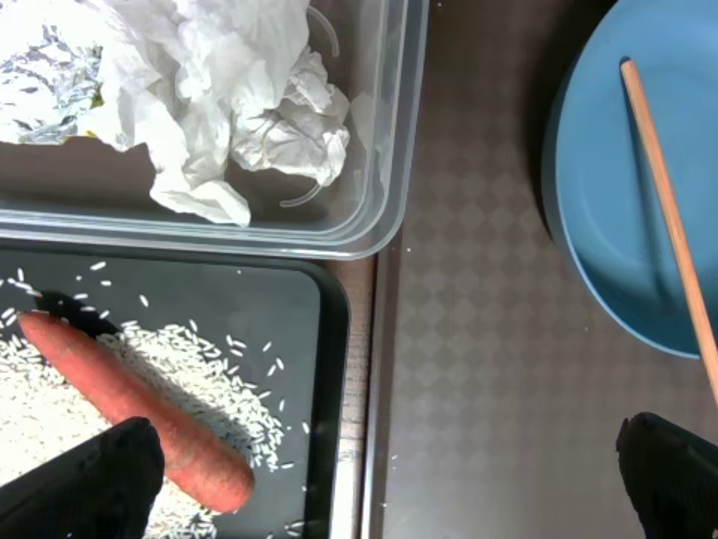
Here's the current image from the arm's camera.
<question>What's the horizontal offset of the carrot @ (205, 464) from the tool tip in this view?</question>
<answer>Left by 8.4 centimeters</answer>
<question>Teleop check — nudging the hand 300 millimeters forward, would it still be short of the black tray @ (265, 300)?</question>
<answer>No</answer>
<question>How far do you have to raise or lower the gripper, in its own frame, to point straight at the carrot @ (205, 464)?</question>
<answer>Down by 10.9 centimeters</answer>
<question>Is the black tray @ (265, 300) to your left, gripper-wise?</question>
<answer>Yes</answer>
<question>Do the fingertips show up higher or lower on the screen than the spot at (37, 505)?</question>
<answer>Higher</answer>
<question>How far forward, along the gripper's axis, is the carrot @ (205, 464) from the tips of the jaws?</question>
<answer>9.2 centimeters</answer>
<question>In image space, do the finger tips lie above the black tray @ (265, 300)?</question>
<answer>No</answer>
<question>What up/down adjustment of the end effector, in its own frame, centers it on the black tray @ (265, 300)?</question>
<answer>Down by 5.1 centimeters</answer>
